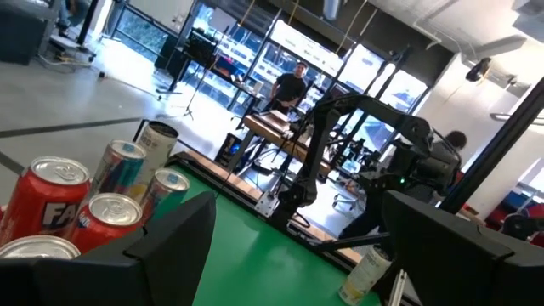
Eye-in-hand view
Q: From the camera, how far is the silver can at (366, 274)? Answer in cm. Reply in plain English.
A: From the viewpoint of this photo, the silver can at (366, 274) is 67.2 centimeters away.
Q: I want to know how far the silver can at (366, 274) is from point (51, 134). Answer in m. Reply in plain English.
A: The actual distance between the silver can at (366, 274) and point (51, 134) is close to 2.481 meters.
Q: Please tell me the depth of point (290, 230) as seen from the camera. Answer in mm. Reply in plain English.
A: Point (290, 230) is at a depth of 835 millimeters.
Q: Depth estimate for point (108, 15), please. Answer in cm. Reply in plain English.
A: Measured from the camera, point (108, 15) is 442.4 centimeters away.
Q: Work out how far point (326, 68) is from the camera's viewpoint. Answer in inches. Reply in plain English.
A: Point (326, 68) sits 175.3 inches from the camera.
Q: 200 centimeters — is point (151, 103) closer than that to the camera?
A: no
